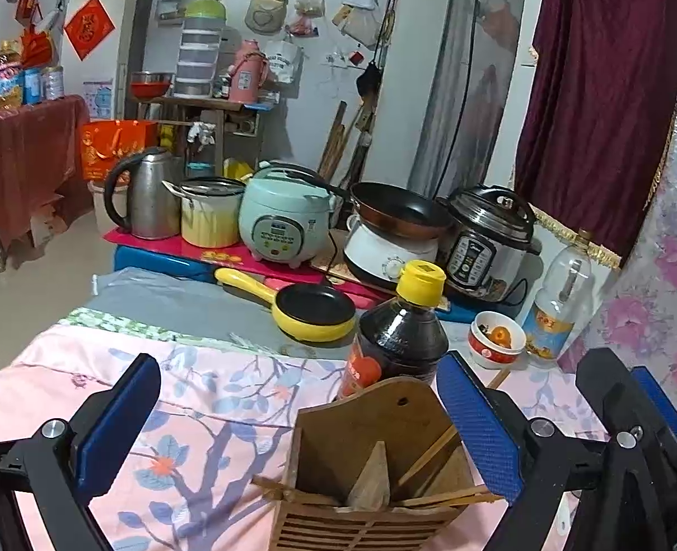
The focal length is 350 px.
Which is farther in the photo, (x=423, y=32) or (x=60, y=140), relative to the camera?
(x=423, y=32)

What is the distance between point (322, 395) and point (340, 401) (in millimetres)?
227

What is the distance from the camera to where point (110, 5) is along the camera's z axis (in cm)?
123.0

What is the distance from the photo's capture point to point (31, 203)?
1.120 metres

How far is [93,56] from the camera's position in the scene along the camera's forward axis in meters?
1.386

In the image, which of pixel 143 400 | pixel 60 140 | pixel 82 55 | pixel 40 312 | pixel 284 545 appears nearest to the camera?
pixel 143 400

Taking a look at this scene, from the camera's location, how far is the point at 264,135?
6.890 ft

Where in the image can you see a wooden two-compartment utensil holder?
[354,489]

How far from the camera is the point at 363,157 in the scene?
209.6cm

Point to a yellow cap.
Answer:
(421, 284)

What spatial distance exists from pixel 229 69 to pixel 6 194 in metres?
1.375

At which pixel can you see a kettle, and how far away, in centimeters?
[141, 197], 73.3 centimeters

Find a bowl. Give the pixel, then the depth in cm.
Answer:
[496, 340], 62.5 cm

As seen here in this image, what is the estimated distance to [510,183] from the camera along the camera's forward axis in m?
0.942

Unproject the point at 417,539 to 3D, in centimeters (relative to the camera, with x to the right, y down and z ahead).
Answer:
(7.8, 23.5, 23.6)

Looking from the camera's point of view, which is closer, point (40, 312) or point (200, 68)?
point (40, 312)

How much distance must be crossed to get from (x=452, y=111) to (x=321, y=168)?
0.944 m

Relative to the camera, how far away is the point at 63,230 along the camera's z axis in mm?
1485

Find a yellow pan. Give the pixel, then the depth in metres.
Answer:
[309, 309], 0.604 metres

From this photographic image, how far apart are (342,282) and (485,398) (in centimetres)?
72.4

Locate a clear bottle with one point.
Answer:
(558, 304)

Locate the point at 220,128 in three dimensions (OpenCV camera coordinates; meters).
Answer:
(-0.626, -0.796, 1.662)

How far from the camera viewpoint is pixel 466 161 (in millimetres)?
2039
